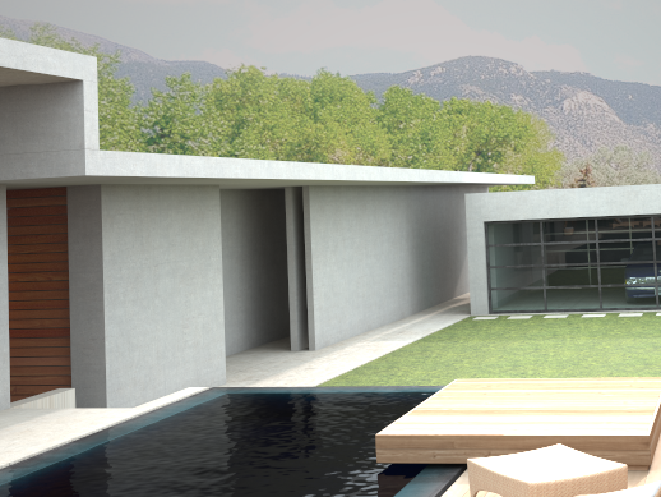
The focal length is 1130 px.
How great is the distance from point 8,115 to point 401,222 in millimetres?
15652

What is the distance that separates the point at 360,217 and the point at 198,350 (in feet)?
25.0

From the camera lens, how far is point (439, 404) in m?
9.63

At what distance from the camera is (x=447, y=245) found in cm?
3021

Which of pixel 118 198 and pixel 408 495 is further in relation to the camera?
pixel 118 198

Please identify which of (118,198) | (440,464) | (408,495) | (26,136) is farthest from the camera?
(118,198)

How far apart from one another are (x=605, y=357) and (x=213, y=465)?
10.2m

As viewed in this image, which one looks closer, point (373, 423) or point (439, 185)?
point (373, 423)

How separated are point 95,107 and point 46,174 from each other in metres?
0.78

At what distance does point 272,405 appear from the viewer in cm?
1161

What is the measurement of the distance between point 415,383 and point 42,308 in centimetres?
517

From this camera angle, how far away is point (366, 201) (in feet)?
78.4

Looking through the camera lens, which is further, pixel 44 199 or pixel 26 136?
pixel 44 199

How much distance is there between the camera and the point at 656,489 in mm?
5636

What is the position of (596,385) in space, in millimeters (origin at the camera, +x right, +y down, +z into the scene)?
(2368, 1215, 10052)

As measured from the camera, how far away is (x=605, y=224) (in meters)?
24.9

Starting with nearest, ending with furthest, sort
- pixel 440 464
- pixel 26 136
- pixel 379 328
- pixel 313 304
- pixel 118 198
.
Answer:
pixel 440 464 < pixel 26 136 < pixel 118 198 < pixel 313 304 < pixel 379 328

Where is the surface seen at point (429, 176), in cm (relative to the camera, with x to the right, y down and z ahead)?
(202, -145, 2299)

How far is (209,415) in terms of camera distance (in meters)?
11.3

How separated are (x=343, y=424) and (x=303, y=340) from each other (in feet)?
35.8

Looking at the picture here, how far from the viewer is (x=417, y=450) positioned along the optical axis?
8.45 metres

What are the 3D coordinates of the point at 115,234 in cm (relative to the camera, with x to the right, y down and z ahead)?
(-266, -20, 1448)

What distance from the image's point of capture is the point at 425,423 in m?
8.85
